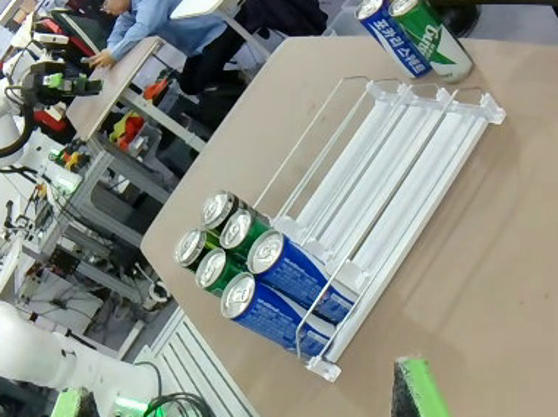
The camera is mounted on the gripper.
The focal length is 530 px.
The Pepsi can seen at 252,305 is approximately 0.05 m in width.
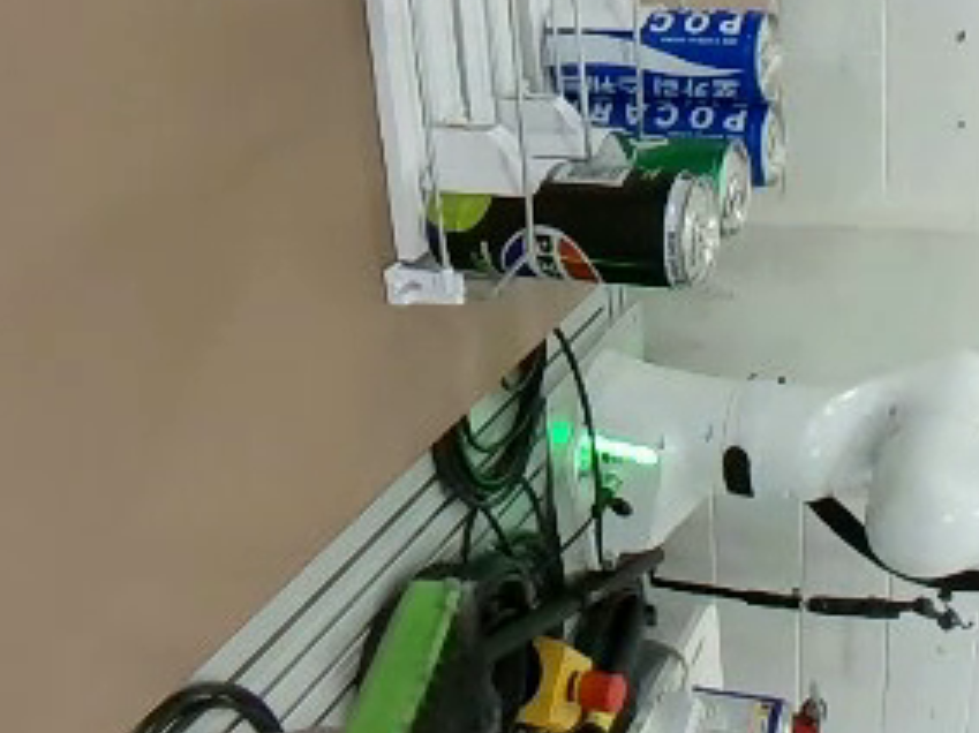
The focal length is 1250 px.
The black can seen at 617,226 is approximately 0.05 m in width.
